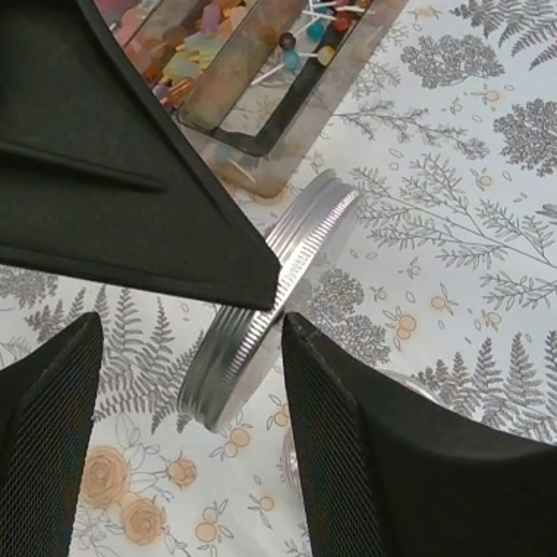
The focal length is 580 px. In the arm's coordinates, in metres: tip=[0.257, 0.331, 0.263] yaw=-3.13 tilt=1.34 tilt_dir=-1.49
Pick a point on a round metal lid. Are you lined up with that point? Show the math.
Round metal lid: pixel (235, 356)
Where the gripper would land if lowered vertically: (190, 326)
Error right in the picture ≈ 0.013 m
Error up in the picture ≈ -0.010 m
Picture right, in the arm's axes = (cos(yaw), sin(yaw)) = (cos(-3.13), sin(-3.13)) = (-1.000, -0.012)
Picture up, in the arm's axes = (-sin(yaw), cos(yaw)) = (0.012, -1.000)
Move = error right × picture right + error up × picture up = 0.013 × (-1.000, -0.012) + (-0.010) × (0.012, -1.000) = (-0.013, 0.010) m
Target = tip + move = (0.257, 0.331) + (-0.013, 0.010) = (0.244, 0.341) m
Distance to move = √((-0.013)² + 0.010²) = 0.016 m
Lined up (within 0.02 m)? 0.016 < 0.02, so yes
